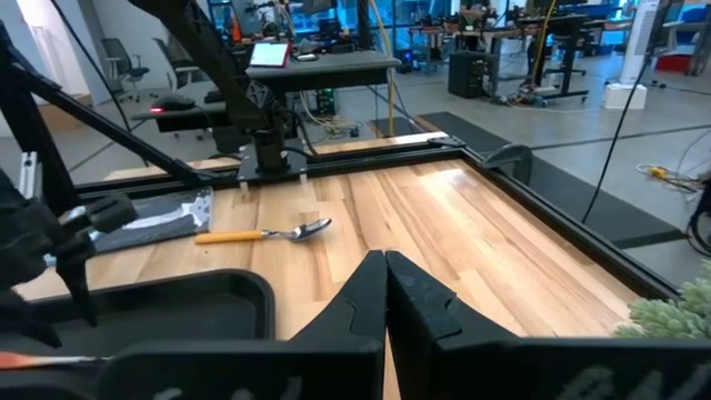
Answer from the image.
pixel (x=47, y=19) or pixel (x=602, y=326) farther away ... pixel (x=47, y=19)
pixel (x=526, y=300) or pixel (x=71, y=63) farther away ... pixel (x=71, y=63)
pixel (x=368, y=119) or pixel (x=662, y=67) farther away ... pixel (x=662, y=67)
pixel (x=469, y=123) / pixel (x=71, y=63) distance ... 498 cm
